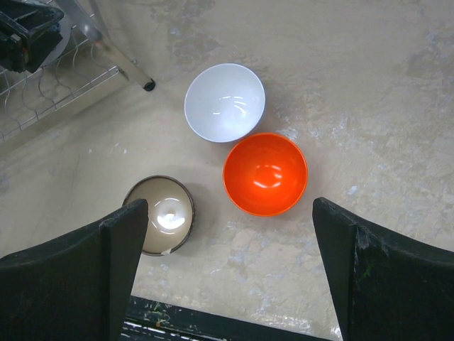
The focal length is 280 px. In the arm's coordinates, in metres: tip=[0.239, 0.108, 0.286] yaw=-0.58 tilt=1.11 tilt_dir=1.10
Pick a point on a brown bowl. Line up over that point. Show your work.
Brown bowl: pixel (171, 202)
Going straight down, the gripper lands at: (271, 222)
Gap right in the picture ≈ -0.159 m
Gap up in the picture ≈ 0.033 m
Picture right, in the arm's axes = (cos(yaw), sin(yaw)) = (cos(-0.58), sin(-0.58)) = (0.836, -0.548)
Picture up, in the arm's axes = (-sin(yaw), cos(yaw)) = (0.548, 0.836)
Move = gap right × picture right + gap up × picture up = -0.159 × (0.836, -0.548) + 0.033 × (0.548, 0.836) = (-0.115, 0.115) m
Target = tip + move = (0.239, 0.108) + (-0.115, 0.115) = (0.124, 0.223) m
Length of the move = √((-0.115)² + 0.115²) = 0.163 m
Already lined up (within 0.02 m)? 0.163 ≥ 0.02, so no
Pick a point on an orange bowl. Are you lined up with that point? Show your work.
Orange bowl: pixel (265, 175)
Going straight down, the gripper lands at: (271, 222)
Gap right in the picture ≈ -0.004 m
Gap up in the picture ≈ 0.067 m
Picture right, in the arm's axes = (cos(yaw), sin(yaw)) = (cos(-0.58), sin(-0.58)) = (0.836, -0.548)
Picture up, in the arm's axes = (-sin(yaw), cos(yaw)) = (0.548, 0.836)
Move = gap right × picture right + gap up × picture up = -0.004 × (0.836, -0.548) + 0.067 × (0.548, 0.836) = (0.033, 0.058) m
Target = tip + move = (0.239, 0.108) + (0.033, 0.058) = (0.272, 0.166) m
Length of the move = √(0.033² + 0.058²) = 0.067 m
Lined up (within 0.02 m)? 0.067 ≥ 0.02, so no
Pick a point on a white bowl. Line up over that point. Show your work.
White bowl: pixel (224, 101)
Going straight down, the gripper lands at: (271, 222)
Gap right in the picture ≈ -0.063 m
Gap up in the picture ≈ 0.184 m
Picture right, in the arm's axes = (cos(yaw), sin(yaw)) = (cos(-0.58), sin(-0.58)) = (0.836, -0.548)
Picture up, in the arm's axes = (-sin(yaw), cos(yaw)) = (0.548, 0.836)
Move = gap right × picture right + gap up × picture up = -0.063 × (0.836, -0.548) + 0.184 × (0.548, 0.836) = (0.048, 0.188) m
Target = tip + move = (0.239, 0.108) + (0.048, 0.188) = (0.287, 0.296) m
Length of the move = √(0.048² + 0.188²) = 0.194 m
Already lined up (within 0.02 m)? 0.194 ≥ 0.02, so no
